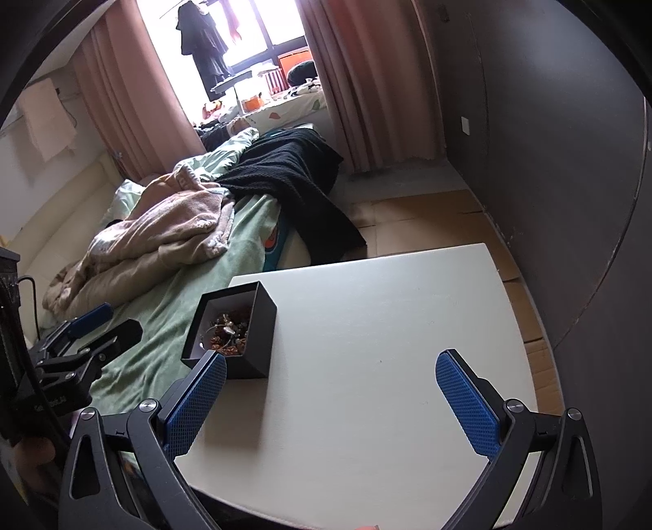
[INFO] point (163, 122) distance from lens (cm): 127.8
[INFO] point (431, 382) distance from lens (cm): 22.6
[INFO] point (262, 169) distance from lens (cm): 73.6
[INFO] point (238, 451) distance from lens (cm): 22.4
